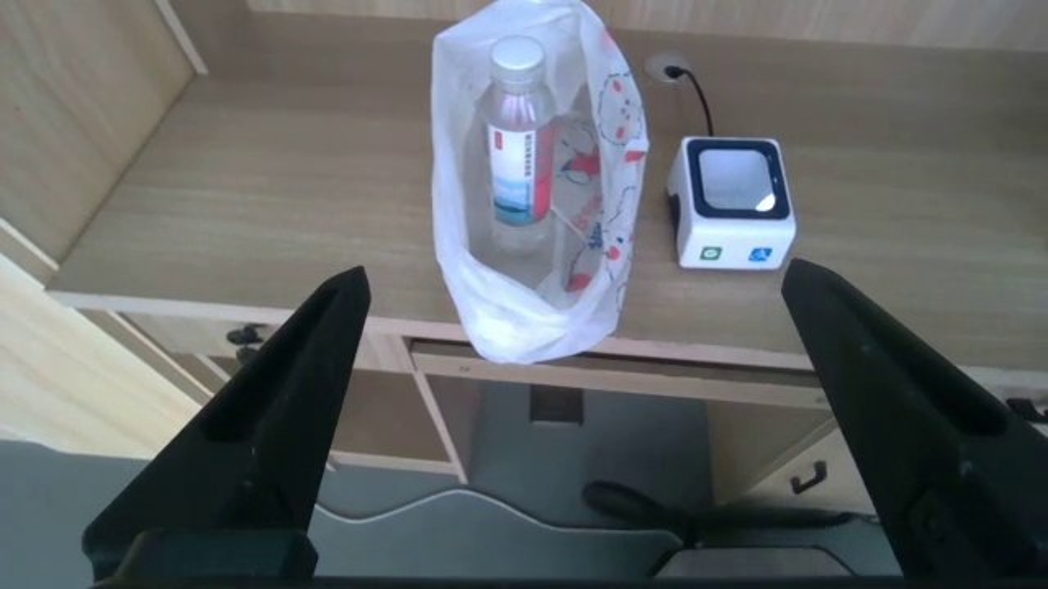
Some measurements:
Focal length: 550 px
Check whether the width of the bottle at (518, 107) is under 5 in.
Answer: yes
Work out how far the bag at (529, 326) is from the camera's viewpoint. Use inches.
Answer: 16.0 in
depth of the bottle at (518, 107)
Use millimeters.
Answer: 375 mm
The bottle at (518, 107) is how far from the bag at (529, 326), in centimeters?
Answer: 15.5 cm
